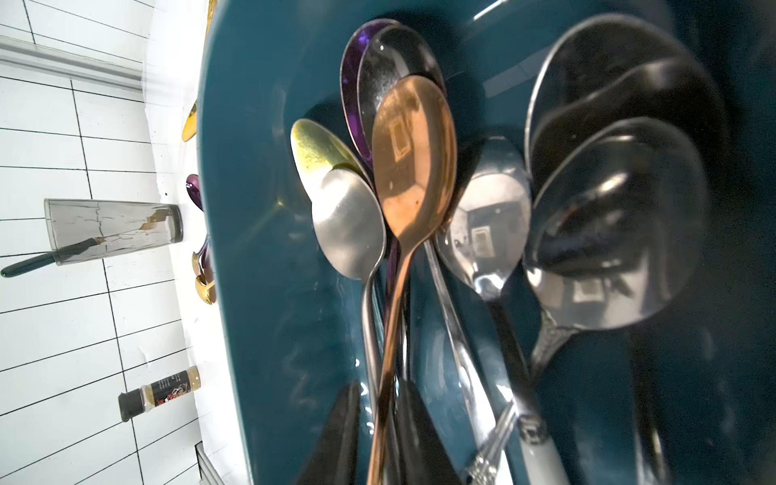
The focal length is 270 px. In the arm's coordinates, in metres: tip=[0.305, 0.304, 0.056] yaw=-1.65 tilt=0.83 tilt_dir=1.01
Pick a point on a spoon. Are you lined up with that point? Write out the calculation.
Spoon: pixel (413, 167)
Spot straight below the gripper: (435, 357)
Offset right in the picture ~ 0.006 m (measured in the arm's xy plane; from this camera angle, the point appears left of the landing spot)
Offset up in the picture ~ 0.074 m
Picture right, in the arm's axes = (cos(yaw), sin(yaw)) = (cos(-1.65), sin(-1.65)) = (-0.079, -0.997)
Picture up, in the arm's axes = (-sin(yaw), cos(yaw)) = (0.997, -0.079)
Move = offset right * picture right + offset up * picture up = 0.006 * (-0.079, -0.997) + 0.074 * (0.997, -0.079) = (0.073, -0.012) m
Goal = tip + move = (0.305, 0.304) + (0.073, -0.012) = (0.378, 0.292) m
Length of the move = sqrt(0.073**2 + (-0.012)**2) = 0.074 m
Lined up (within 0.02 m)? 0.074 >= 0.02, so no
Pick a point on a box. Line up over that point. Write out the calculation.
Box: pixel (252, 219)
Spot straight below the gripper: (435, 357)
Offset right in the picture ~ -0.073 m
Offset up in the picture ~ 0.056 m
Picture right, in the arm's axes = (cos(yaw), sin(yaw)) = (cos(-1.65), sin(-1.65)) = (-0.079, -0.997)
Picture up, in the arm's axes = (-sin(yaw), cos(yaw)) = (0.997, -0.079)
Move = offset right * picture right + offset up * picture up = -0.073 * (-0.079, -0.997) + 0.056 * (0.997, -0.079) = (0.062, 0.068) m
Goal = tip + move = (0.305, 0.304) + (0.062, 0.068) = (0.367, 0.372) m
Length of the move = sqrt(0.062**2 + 0.068**2) = 0.092 m
Lined up to begin with (within 0.02 m)? 0.092 >= 0.02, so no
